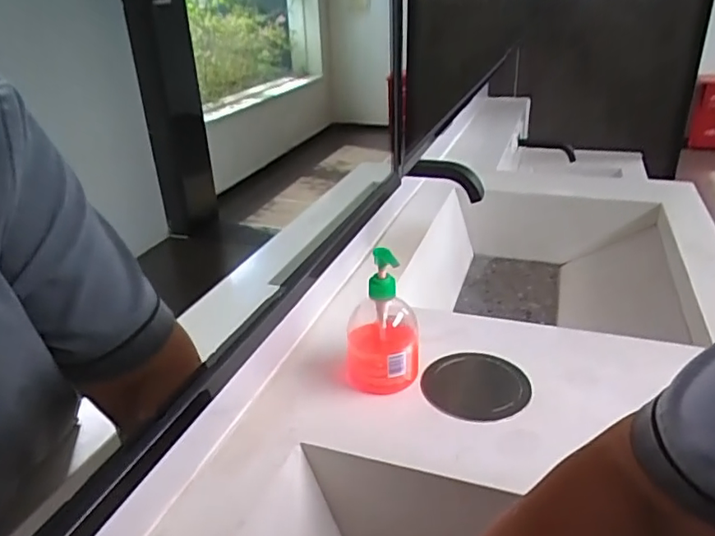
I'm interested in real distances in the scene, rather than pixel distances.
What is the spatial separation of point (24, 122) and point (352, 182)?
3.128ft

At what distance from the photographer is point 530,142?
6.298ft

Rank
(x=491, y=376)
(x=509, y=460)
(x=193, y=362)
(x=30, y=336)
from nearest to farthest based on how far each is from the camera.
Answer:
(x=30, y=336)
(x=193, y=362)
(x=509, y=460)
(x=491, y=376)

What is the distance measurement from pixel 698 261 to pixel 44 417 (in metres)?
0.966

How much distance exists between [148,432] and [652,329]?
1.254 meters

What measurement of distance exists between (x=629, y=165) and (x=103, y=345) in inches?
79.53

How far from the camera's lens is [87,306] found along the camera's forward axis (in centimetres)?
39.0

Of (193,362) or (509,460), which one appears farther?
(509,460)

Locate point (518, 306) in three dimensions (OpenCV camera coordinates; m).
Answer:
(0.328, 0.078, 1.140)

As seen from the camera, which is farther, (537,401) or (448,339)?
(448,339)

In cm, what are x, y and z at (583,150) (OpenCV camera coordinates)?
(83.4, -43.6, 207.2)

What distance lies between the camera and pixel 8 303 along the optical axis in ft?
1.176

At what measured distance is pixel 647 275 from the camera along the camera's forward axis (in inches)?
47.52

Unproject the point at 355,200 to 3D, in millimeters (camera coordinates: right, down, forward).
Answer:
(-5, -155, 1285)

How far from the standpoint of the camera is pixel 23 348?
0.372m

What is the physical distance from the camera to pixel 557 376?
2.190 ft

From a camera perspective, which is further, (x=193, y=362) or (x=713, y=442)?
(x=193, y=362)

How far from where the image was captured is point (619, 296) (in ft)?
3.993

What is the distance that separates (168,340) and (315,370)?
0.295 metres

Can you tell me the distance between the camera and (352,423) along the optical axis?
613mm

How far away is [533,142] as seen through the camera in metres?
1.931

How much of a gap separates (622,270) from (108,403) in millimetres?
1106

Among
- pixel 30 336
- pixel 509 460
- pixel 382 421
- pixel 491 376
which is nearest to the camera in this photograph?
pixel 30 336
